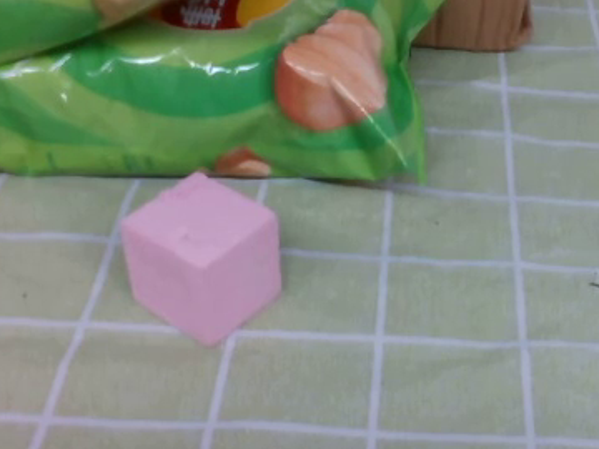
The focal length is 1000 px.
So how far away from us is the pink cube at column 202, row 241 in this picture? 30.9 centimeters
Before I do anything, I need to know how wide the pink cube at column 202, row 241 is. 5.3 centimeters
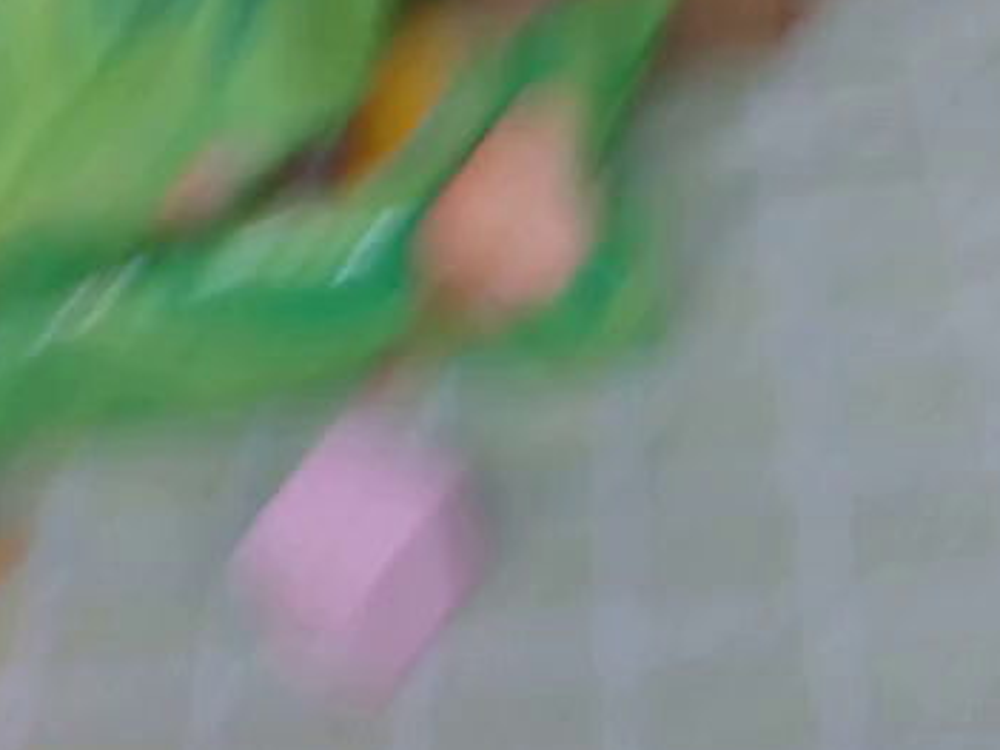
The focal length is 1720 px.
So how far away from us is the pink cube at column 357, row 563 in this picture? 37.3 centimeters
